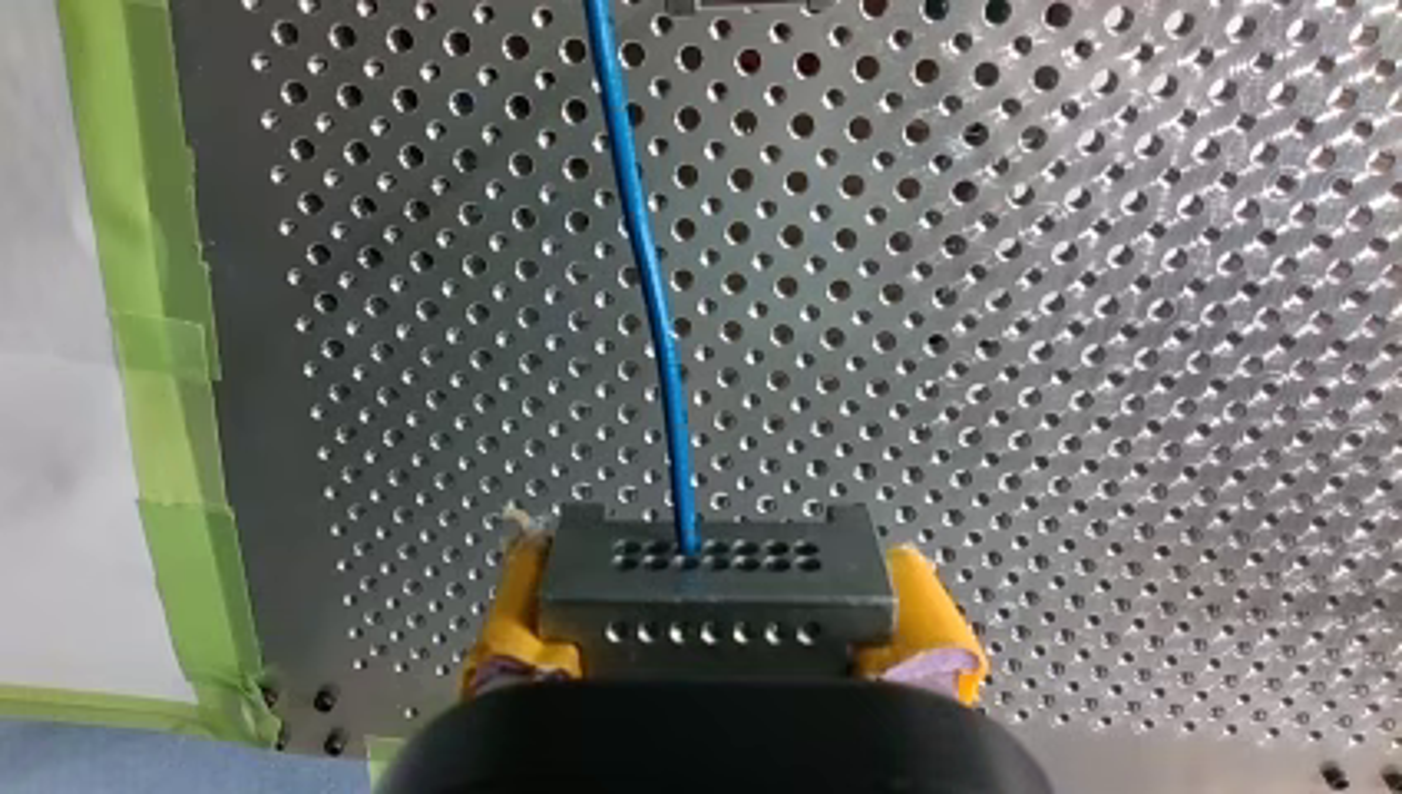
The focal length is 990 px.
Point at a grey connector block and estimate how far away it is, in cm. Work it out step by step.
Location: (712, 573)
Opposite edges: (537, 590), (891, 590)
Size in pixels = 891 − 537 = 354 px
True size ≈ 4.5 cm
Depth = focal length × true size ÷ size in pixels = 990 × 4.5 ÷ 354 = 12.6 cm
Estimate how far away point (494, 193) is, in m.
0.371
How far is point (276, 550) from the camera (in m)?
0.456
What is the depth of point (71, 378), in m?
0.420
